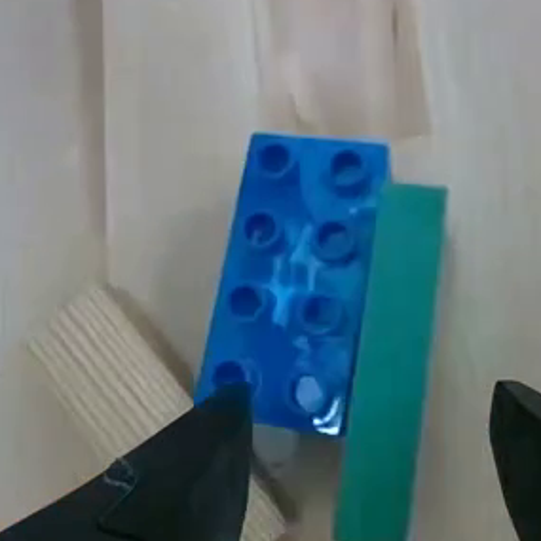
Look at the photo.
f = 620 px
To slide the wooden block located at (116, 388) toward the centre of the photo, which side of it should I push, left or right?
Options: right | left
left

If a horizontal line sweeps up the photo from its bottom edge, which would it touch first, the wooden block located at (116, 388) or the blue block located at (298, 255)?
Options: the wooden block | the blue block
the wooden block

